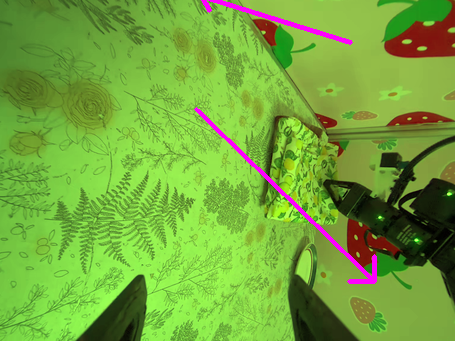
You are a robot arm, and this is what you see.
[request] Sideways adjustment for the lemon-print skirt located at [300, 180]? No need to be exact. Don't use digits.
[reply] one hundred seventy-eight millimetres to the right
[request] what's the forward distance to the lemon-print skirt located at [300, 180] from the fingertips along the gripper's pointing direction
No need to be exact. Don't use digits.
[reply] three hundred seven millimetres
